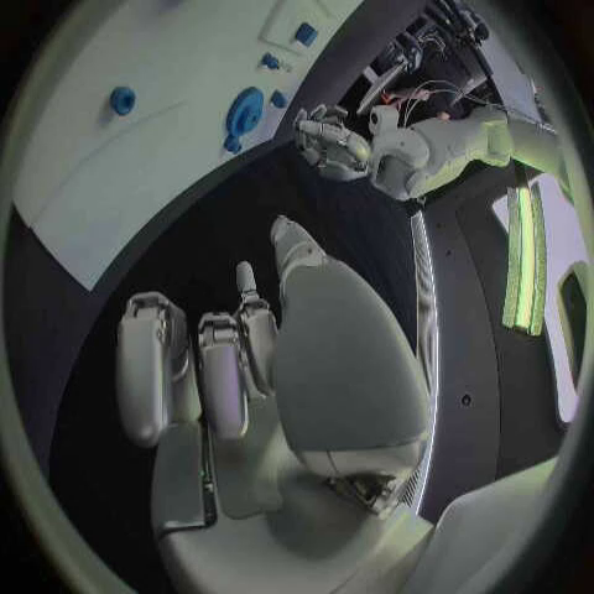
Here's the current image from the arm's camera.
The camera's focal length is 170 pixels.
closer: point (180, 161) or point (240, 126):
point (180, 161)
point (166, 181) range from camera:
14 centimetres
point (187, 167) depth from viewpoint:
16 centimetres
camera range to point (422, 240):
164 centimetres
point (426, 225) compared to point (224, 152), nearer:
point (224, 152)
